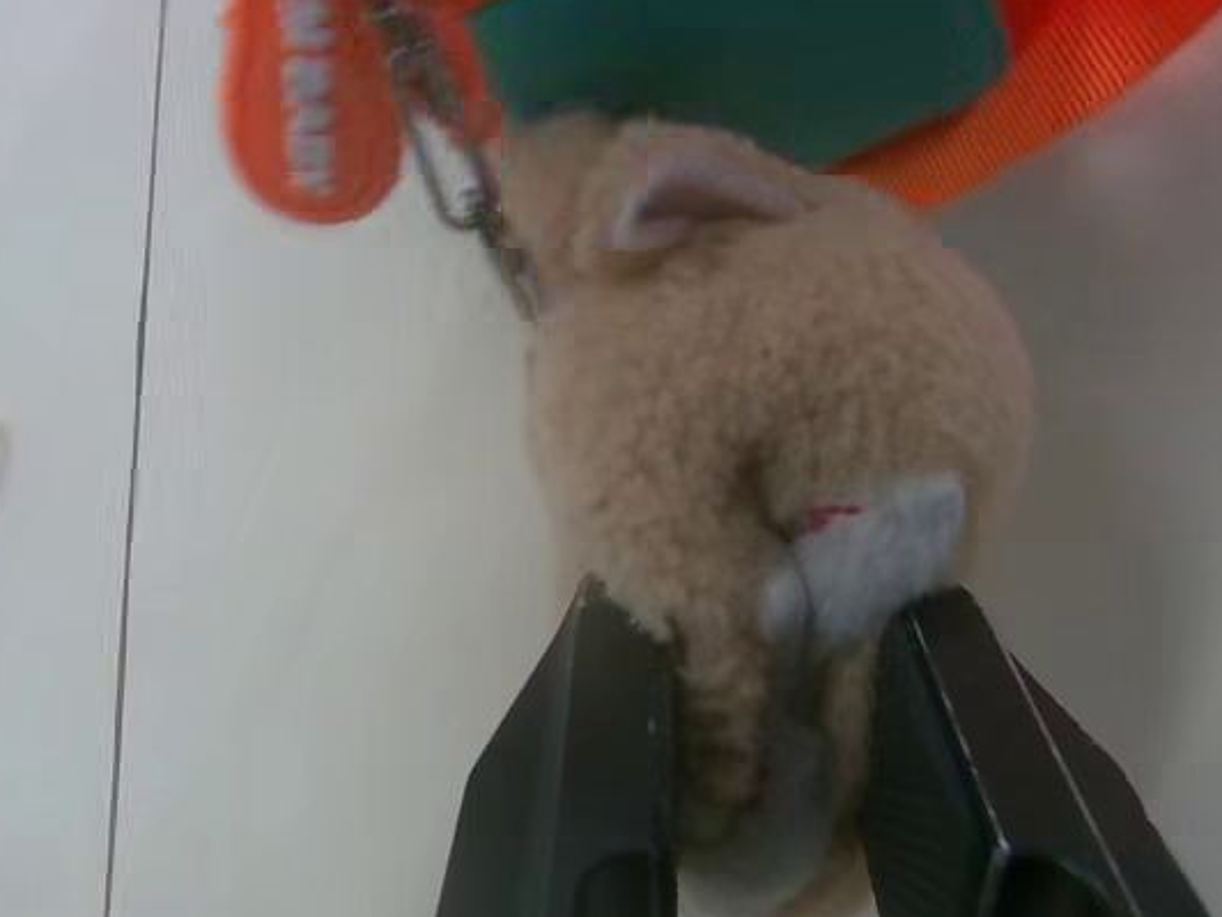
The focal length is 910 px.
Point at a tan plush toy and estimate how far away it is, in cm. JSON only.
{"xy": [782, 391], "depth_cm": 7.3}
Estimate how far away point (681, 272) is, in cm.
7.9
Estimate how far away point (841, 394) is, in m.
0.07
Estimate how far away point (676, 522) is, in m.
0.07
